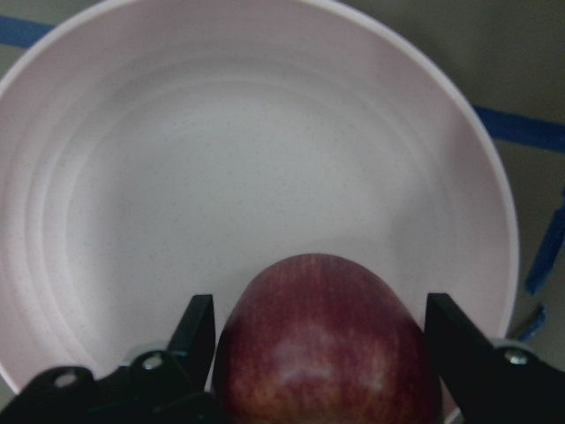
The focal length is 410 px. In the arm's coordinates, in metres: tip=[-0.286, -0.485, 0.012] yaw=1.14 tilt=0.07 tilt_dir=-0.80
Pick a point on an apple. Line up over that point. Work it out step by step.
Apple: at (320, 344)
Going straight down, the gripper lands at: (319, 310)
Gap right in the picture ≈ 0.000 m
Gap up in the picture ≈ 0.014 m, after correcting for the viewing angle (in raw pixels, the point is below the landing spot)
Picture right, in the arm's axes = (cos(yaw), sin(yaw)) = (cos(1.14), sin(1.14)) = (0.418, 0.909)
Picture up, in the arm's axes = (-sin(yaw), cos(yaw)) = (-0.909, 0.418)
Move = gap right × picture right + gap up × picture up = 0.000 × (0.418, 0.909) + 0.014 × (-0.909, 0.418) = (-0.013, 0.006) m
Goal = tip + move = (-0.286, -0.485) + (-0.013, 0.006) = (-0.299, -0.479) m
Distance to move = √((-0.013)² + 0.006²) = 0.014 m
Lined up already (within 0.02 m)? 0.014 < 0.02, so yes
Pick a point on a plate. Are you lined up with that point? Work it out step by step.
Plate: at (192, 143)
Going straight down, the gripper lands at: (319, 310)
Gap right in the picture ≈ -0.047 m
Gap up in the picture ≈ 0.064 m
Picture right, in the arm's axes = (cos(yaw), sin(yaw)) = (cos(1.14), sin(1.14)) = (0.418, 0.909)
Picture up, in the arm's axes = (-sin(yaw), cos(yaw)) = (-0.909, 0.418)
Move = gap right × picture right + gap up × picture up = -0.047 × (0.418, 0.909) + 0.064 × (-0.909, 0.418) = (-0.078, -0.016) m
Goal = tip + move = (-0.286, -0.485) + (-0.078, -0.016) = (-0.364, -0.501) m
Distance to move = √((-0.078)² + (-0.016)²) = 0.080 m
Lined up (within 0.02 m)? 0.080 ≥ 0.02, so no
